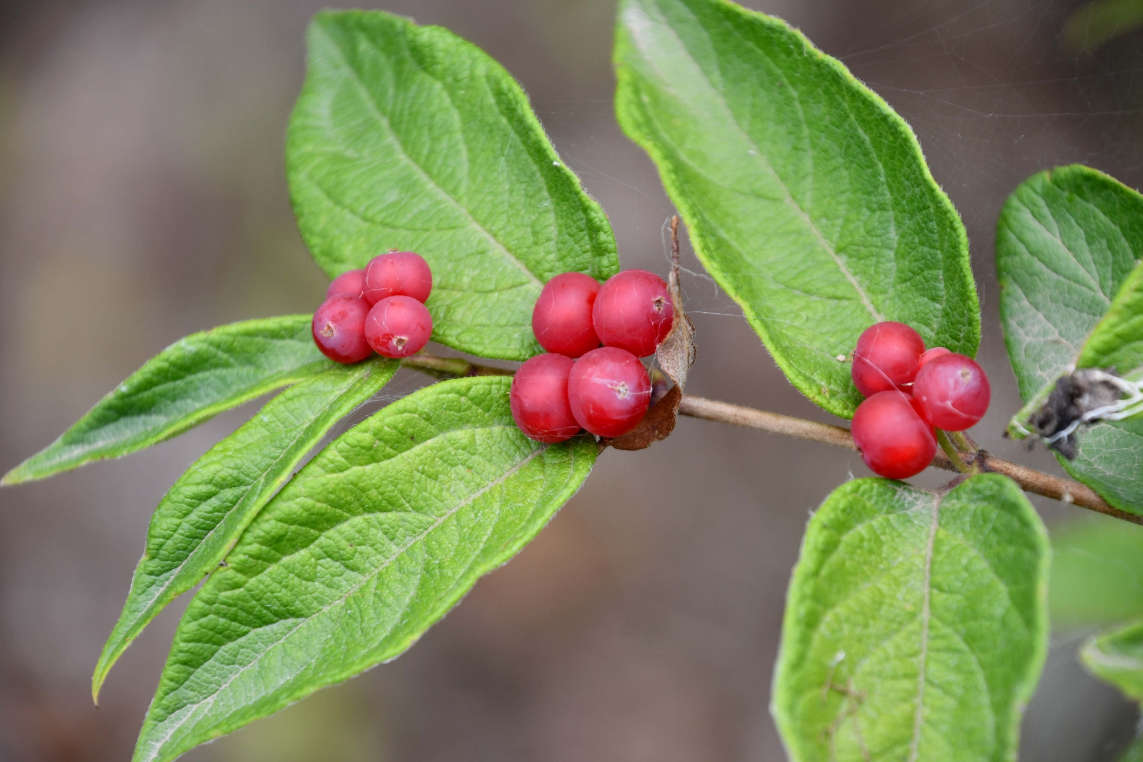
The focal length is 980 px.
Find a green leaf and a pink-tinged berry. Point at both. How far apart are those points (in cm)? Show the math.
Green leaf: at (437, 176), depth ≈ 7.9 cm
Pink-tinged berry: at (544, 399), depth ≈ 6.6 cm
Offset in the image plane ≈ 2.0 cm
Depth offset = 7.9 - 6.6 = 1.3 cm
Straight-line distance = √(offset in the image plane² + depth offset²) = √(2.0² + 1.3²) = 2.4 cm
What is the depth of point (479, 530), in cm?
6.6
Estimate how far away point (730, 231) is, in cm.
7.0
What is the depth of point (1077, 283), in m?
0.074
